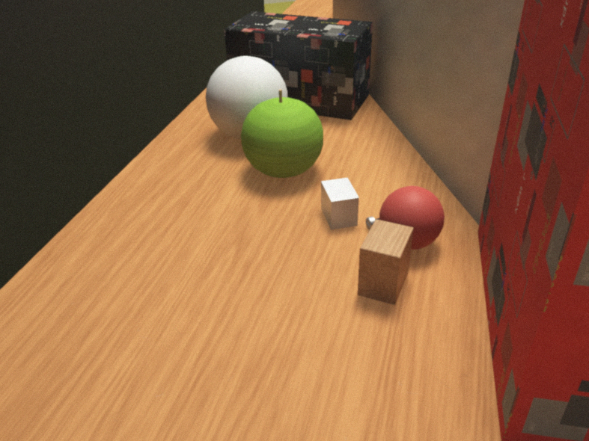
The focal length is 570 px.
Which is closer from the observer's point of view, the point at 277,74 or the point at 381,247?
the point at 381,247

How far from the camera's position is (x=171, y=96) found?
89.5 cm

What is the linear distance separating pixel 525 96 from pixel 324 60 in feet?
0.894

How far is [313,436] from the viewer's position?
0.904 feet

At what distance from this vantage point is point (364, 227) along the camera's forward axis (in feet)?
1.351

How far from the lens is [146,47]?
80.2 centimetres

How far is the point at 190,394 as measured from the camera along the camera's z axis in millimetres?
297

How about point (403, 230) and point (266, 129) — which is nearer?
point (403, 230)

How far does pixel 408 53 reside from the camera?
1.601 ft

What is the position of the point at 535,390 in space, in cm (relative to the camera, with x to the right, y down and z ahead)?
(10.4, 7.3, 24.5)

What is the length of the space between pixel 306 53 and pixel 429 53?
131mm

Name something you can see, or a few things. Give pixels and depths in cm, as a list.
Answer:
- block [385, 261]: 33.0 cm
- box [310, 57]: 53.3 cm
- ball [240, 91]: 47.6 cm

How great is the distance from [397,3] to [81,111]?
39.7cm

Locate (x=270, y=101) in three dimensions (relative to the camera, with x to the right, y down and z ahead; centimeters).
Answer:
(-1.9, -9.4, 44.9)

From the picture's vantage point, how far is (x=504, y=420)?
26.8 cm

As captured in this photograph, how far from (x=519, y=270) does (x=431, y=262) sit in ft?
0.374

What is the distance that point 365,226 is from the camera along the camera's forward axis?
41.3cm

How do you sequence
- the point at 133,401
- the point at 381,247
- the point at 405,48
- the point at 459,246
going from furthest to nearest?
the point at 405,48 → the point at 459,246 → the point at 381,247 → the point at 133,401
